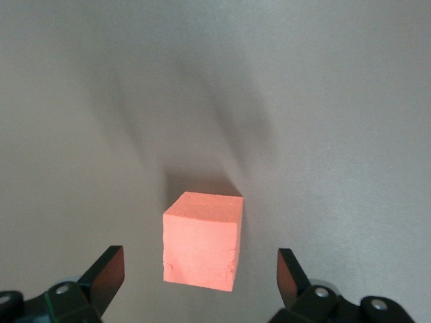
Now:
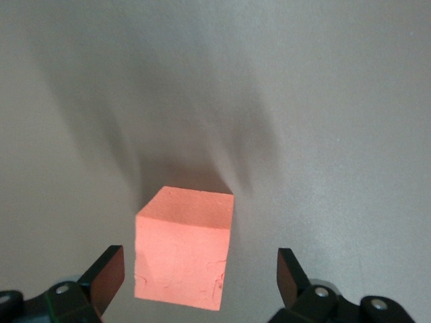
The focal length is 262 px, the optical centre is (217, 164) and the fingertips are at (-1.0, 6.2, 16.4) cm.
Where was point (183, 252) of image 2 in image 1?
[200, 242]
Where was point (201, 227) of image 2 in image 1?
[214, 222]
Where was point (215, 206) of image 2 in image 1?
[226, 206]
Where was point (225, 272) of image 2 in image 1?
[237, 261]
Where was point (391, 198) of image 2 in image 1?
[382, 197]
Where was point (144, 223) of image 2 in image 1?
[169, 219]
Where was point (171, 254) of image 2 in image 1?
[191, 244]
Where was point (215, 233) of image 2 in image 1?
[225, 226]
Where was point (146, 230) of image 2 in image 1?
[171, 225]
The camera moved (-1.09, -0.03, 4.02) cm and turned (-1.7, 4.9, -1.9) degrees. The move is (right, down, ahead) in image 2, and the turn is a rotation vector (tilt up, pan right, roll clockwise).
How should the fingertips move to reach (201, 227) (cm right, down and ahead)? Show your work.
Match in image 1: (214, 222)
Lens distortion: small
With the camera's turn undone = (214, 222) rotated by (1.7, -4.9, 1.9) degrees = (190, 214)
Shift in y = 214 - 227 = -13 px
Pixels from centre = 214 - 164 = 50 px
Depth = (focal length · move down - pixels from centre · move ahead) / shift = (262 · (-0.03) - 50 · 4.02) / (-13) = (-7.86 - 201) / (-13) = -208.86 / (-13) = 16.1 cm
Right of the camera = (x - centre x) · depth / focal length = (201 - 217) · 16.1 / 262 = -1.0 cm
Down from the camera = (y - centre y) · depth / focal length = (227 - 164) · 16.1 / 262 = 3.9 cm
From the fingertips = (right, down, depth) - fingertips = (-1.0, 3.9, 16.1) - (-1.0, 6.2, 16.4) = (0.0, -2.3, -0.3) cm
Between the fingers? no
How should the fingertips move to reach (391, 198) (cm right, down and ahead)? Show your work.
Match in image 1: (382, 197)
Lens distortion: small
With the camera's turn undone = (382, 197) rotated by (1.7, -4.9, 1.9) degrees = (351, 193)
Shift in x = 351 - 391 = -40 px
Pixels from centre = 351 - 217 = 134 px
Depth = (focal length · move right - pixels from centre · move ahead) / shift = (262 · (-1.09) - 134 · 4.02) / (-40) = (-285.58 - 538.68) / (-40) = -824.26 / (-40) = 20.6 cm
Right of the camera ≈ 13.9 cm
Down from the camera ≈ 2.7 cm
From the fingertips = (right, down, depth) - fingertips = (13.9, 2.7, 20.6) - (-1.0, 6.2, 16.4) = (14.9, -3.5, 4.2) cm
Between the fingers? no
